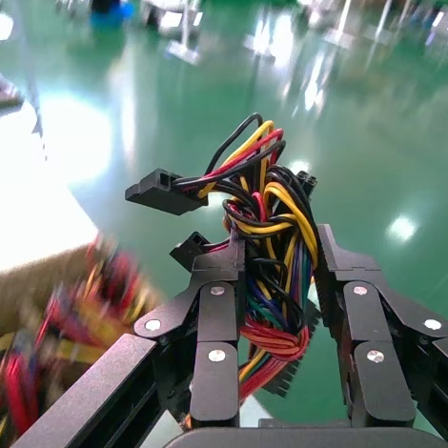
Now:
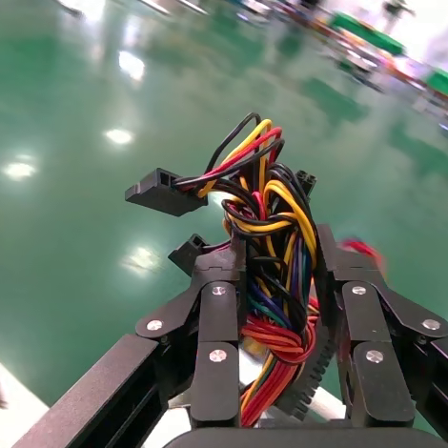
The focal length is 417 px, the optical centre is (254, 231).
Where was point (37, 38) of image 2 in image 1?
[236, 84]
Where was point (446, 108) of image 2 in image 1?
out of view
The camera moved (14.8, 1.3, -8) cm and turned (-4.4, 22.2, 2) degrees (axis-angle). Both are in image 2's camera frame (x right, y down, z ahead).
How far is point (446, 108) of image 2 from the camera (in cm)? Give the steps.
In image 1: out of view, so can't triangulate
Estimated depth ≈ 490.8 cm
